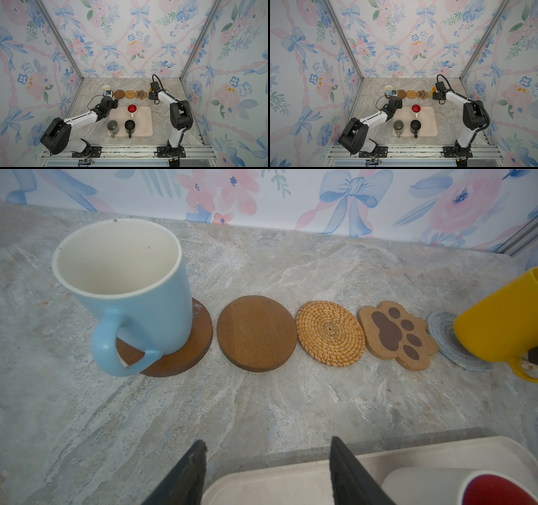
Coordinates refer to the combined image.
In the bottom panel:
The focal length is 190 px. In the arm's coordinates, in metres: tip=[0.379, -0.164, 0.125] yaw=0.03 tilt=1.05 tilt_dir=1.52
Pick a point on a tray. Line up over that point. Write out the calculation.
Tray: at (262, 484)
Spot straight below the gripper: (247, 461)
Error right in the image ≈ 0.014 m
Error up in the image ≈ -0.017 m
Image right, in the arm's axes = (cos(yaw), sin(yaw)) = (cos(0.03), sin(0.03)) = (1.000, 0.030)
Image up, in the arm's axes = (-sin(yaw), cos(yaw)) = (-0.030, 1.000)
Move = error right * image right + error up * image up = 0.014 * (1.000, 0.030) + (-0.017) * (-0.030, 1.000) = (0.015, -0.017) m
Goal = tip + move = (0.379, -0.164) + (0.015, -0.017) = (0.394, -0.181) m
Distance to move = sqrt(0.015^2 + (-0.017)^2) = 0.023 m
Lined up to begin with (within 0.02 m)? 0.023 >= 0.02, so no
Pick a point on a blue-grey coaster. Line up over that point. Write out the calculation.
Blue-grey coaster: at (442, 336)
Spot straight below the gripper: (247, 461)
Error right in the image ≈ 0.306 m
Error up in the image ≈ 0.162 m
Image right, in the arm's axes = (cos(yaw), sin(yaw)) = (cos(0.03), sin(0.03)) = (1.000, 0.030)
Image up, in the arm's axes = (-sin(yaw), cos(yaw)) = (-0.030, 1.000)
Move = error right * image right + error up * image up = 0.306 * (1.000, 0.030) + 0.162 * (-0.030, 1.000) = (0.301, 0.171) m
Goal = tip + move = (0.379, -0.164) + (0.301, 0.171) = (0.680, 0.007) m
Distance to move = sqrt(0.301^2 + 0.171^2) = 0.346 m
Lined up to begin with (within 0.02 m)? 0.346 >= 0.02, so no
